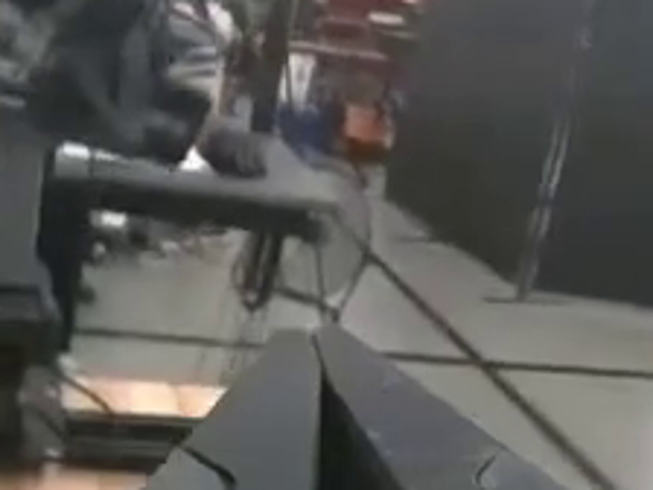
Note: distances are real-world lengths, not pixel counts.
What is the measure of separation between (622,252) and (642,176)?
1.145 feet

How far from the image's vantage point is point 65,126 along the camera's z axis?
0.58 metres

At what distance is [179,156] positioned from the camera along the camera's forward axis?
26.36 inches

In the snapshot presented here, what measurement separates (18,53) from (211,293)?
289.6 centimetres

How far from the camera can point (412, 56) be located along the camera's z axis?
511.6 centimetres

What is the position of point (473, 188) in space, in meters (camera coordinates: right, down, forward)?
(0.693, -0.282, 4.685)

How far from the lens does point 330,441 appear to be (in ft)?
0.29

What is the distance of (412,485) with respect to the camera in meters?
0.07

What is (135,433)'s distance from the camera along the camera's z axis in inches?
33.07

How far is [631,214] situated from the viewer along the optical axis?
4328 mm

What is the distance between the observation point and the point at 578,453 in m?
2.97

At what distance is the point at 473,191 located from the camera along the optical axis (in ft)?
15.37

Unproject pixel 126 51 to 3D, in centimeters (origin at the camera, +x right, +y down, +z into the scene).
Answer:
(-13.1, -12.6, 60.0)

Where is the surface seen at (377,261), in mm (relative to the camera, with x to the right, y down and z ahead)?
(215, 67, 4381)
